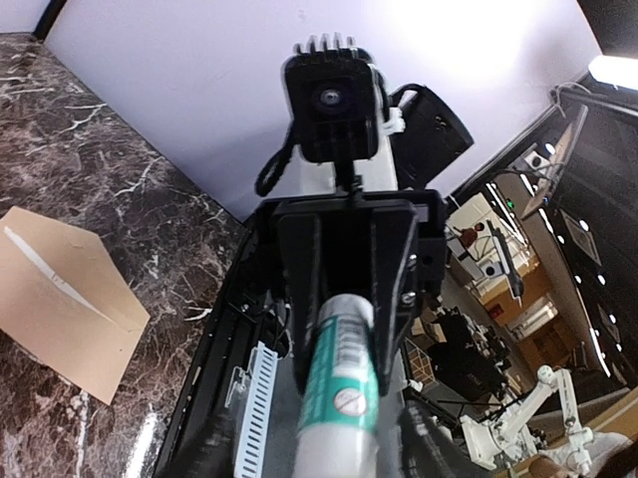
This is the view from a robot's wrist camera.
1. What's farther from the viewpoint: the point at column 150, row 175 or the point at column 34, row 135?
point at column 150, row 175
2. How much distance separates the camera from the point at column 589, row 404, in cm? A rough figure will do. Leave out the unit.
160
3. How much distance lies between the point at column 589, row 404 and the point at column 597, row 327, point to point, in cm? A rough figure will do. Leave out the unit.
385
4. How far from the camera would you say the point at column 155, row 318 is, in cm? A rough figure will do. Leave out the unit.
39
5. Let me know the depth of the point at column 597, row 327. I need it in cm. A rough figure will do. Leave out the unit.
416
